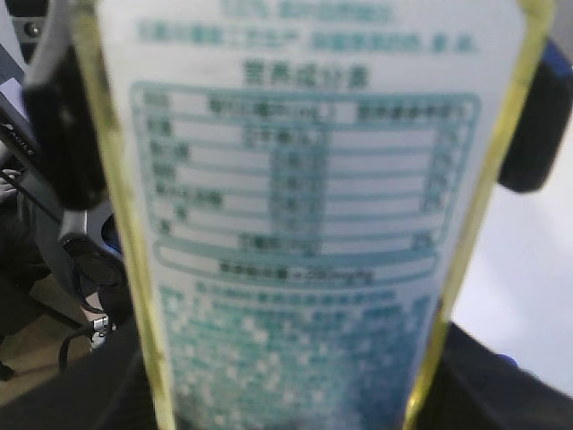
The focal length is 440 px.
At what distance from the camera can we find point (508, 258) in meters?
0.471

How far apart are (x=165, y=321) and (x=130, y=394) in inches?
0.84

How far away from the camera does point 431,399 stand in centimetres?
8.3

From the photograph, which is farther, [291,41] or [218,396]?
[218,396]

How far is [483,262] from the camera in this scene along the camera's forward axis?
0.479 meters

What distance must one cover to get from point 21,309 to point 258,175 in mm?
1940

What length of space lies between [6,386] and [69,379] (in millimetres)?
2130

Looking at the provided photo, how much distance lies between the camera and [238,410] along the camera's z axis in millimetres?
67

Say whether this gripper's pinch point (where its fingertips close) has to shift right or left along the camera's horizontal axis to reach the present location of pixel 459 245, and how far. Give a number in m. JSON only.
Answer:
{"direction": "right", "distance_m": 0.023}

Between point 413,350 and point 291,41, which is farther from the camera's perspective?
point 413,350

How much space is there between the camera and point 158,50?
0.140 ft

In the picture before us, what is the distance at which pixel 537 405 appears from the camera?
64 millimetres

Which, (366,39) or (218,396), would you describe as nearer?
(366,39)

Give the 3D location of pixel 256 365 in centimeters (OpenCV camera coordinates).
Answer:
(-0.4, 2.3, 6.1)

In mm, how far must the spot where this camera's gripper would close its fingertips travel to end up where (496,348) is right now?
352

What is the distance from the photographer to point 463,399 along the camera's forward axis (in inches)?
2.68

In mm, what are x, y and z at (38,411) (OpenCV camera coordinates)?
(-36, 31, 64)

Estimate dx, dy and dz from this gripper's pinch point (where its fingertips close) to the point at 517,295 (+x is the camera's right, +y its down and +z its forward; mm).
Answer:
(225, 69, 310)

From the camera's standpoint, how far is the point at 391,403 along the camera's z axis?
0.069m

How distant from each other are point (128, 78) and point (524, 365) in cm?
42.5

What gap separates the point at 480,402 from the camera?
0.065 metres

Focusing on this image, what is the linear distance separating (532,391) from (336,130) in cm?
5.4

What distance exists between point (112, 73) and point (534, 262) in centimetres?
49.7

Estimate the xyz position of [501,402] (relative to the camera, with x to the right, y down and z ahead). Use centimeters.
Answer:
(3.1, 3.0, 6.5)

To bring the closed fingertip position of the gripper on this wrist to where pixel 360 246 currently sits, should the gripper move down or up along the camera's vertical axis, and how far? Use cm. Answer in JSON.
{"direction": "up", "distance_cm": 2.0}
